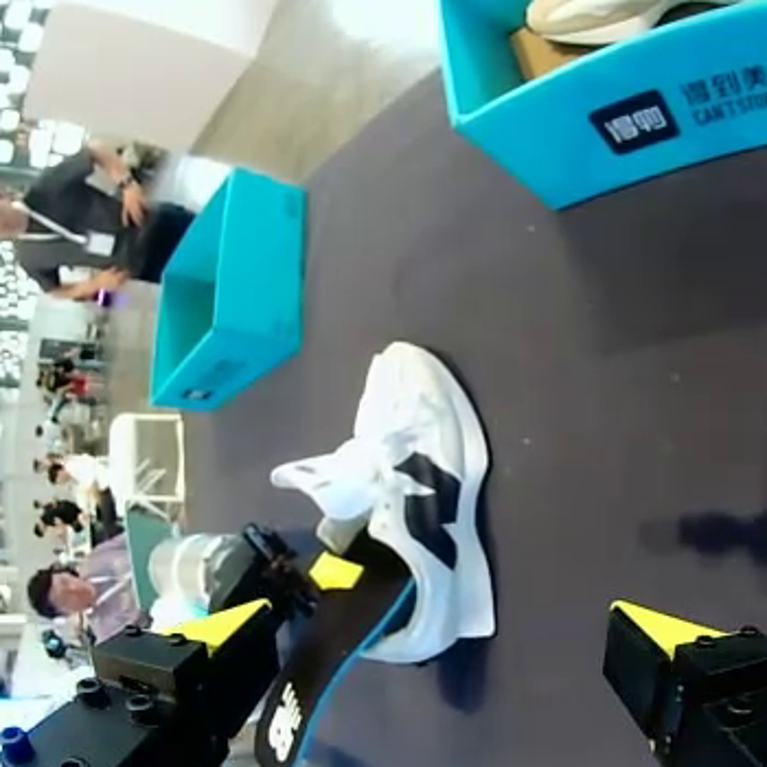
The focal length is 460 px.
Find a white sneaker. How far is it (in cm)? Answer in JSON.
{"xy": [404, 478], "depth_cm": 36.8}
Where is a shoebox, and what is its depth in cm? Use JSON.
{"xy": [233, 275], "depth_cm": 55.4}
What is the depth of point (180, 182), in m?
4.838
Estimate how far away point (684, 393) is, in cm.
29.5
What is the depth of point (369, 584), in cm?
35.1
